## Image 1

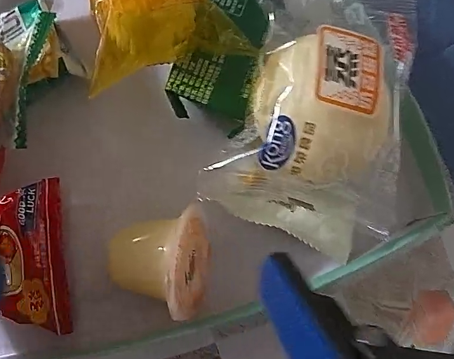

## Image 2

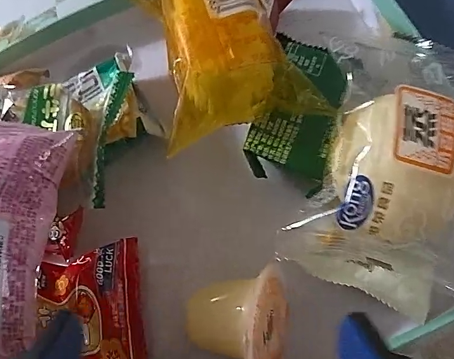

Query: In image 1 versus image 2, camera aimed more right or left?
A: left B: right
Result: B
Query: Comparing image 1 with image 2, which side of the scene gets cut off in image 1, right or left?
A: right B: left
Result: B
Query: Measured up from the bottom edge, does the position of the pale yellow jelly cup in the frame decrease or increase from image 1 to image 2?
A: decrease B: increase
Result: A
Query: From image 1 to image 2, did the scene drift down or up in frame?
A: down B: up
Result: A
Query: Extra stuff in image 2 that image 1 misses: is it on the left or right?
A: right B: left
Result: B
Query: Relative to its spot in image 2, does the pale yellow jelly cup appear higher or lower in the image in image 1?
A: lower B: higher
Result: B
